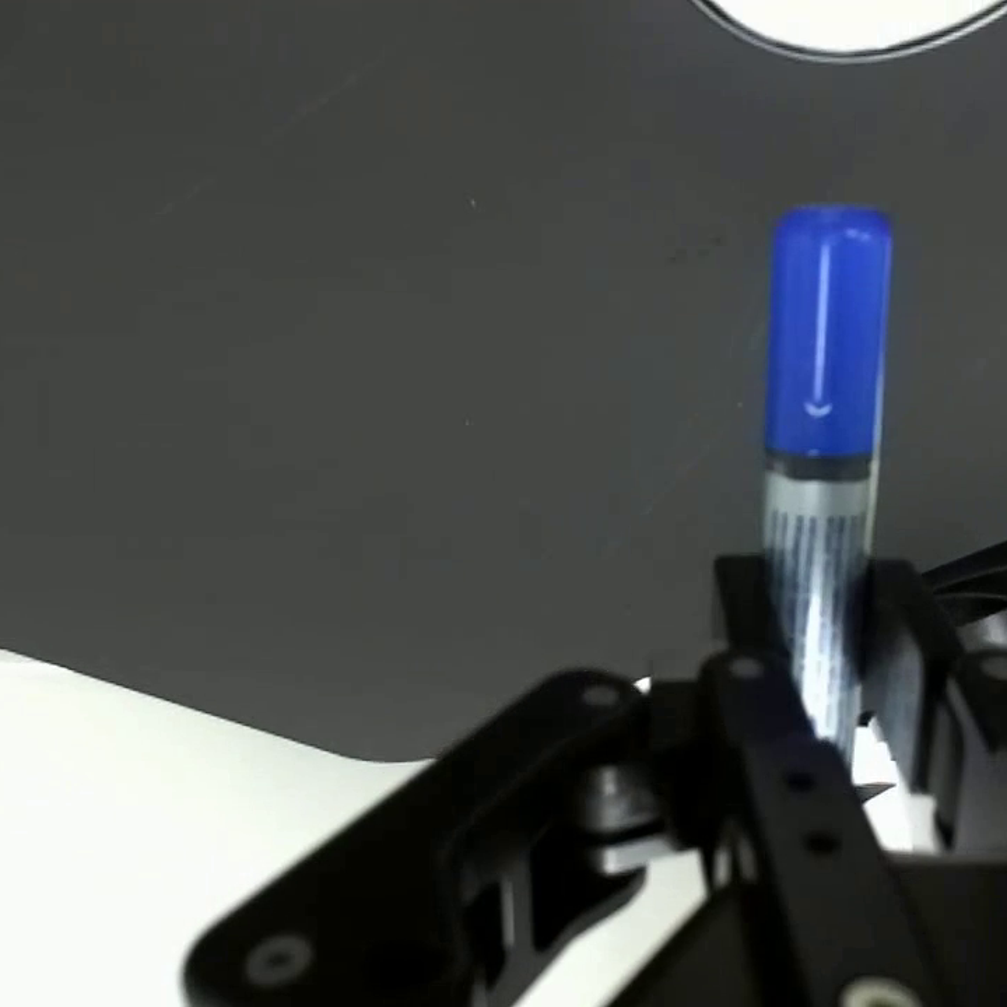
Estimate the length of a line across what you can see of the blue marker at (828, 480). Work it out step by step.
Physical size ~ 1.6 cm
Endpoints: (766, 477), (875, 483)
Apparent size = sqrt((875 - 766)**2 + (483 - 477)**2) = 109 px
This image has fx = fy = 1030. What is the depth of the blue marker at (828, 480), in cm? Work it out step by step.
Depth = focal length * physical size / apparent size = 1030 * 1.6 / 109 = 15.1 cm
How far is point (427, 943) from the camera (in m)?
0.085
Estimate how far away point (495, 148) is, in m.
0.313
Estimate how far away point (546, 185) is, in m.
0.326
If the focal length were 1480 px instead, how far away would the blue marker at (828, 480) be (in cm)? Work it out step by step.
Depth = focal length * physical size / apparent size = 1480 * 1.6 / 109 = 21.7 cm
